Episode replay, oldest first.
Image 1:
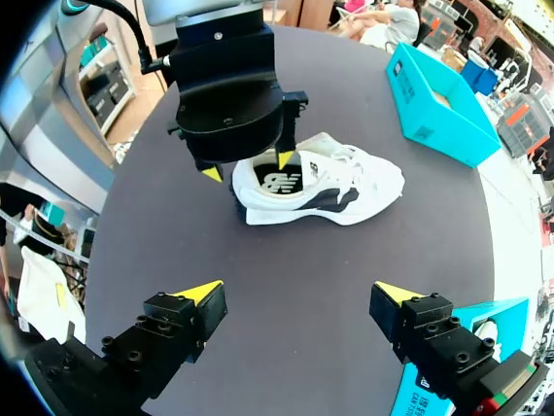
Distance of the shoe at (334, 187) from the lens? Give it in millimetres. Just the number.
266
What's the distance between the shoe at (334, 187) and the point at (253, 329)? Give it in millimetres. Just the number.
239
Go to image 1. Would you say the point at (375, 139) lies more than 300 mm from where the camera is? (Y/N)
Y
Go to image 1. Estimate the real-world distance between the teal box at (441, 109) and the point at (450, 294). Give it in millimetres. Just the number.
399
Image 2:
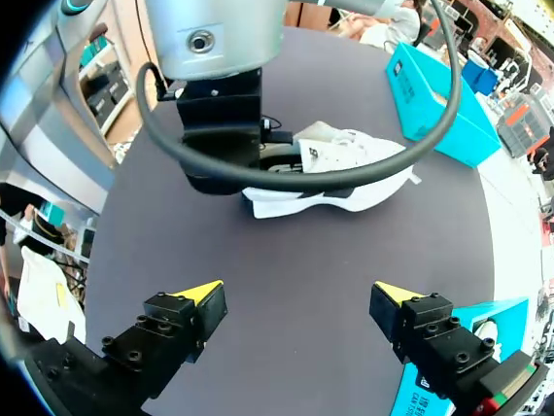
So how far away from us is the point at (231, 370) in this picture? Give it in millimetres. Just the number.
240
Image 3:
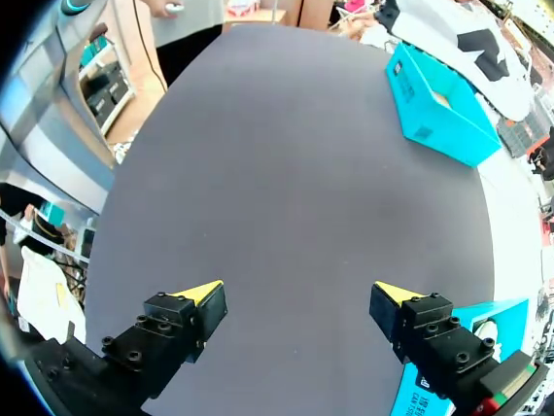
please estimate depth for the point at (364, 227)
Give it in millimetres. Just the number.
330
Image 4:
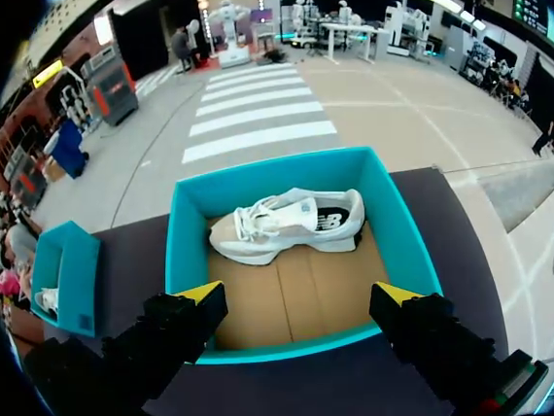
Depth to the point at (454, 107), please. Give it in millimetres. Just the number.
2052
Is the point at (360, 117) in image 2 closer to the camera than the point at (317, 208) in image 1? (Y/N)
N
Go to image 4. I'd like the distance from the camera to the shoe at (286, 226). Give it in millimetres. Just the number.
303
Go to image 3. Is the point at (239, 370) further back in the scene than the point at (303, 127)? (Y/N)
N
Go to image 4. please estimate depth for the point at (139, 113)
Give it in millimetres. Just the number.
2837
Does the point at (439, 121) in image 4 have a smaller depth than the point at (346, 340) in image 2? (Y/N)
N
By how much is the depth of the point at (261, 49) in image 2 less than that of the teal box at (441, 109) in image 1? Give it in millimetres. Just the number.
199
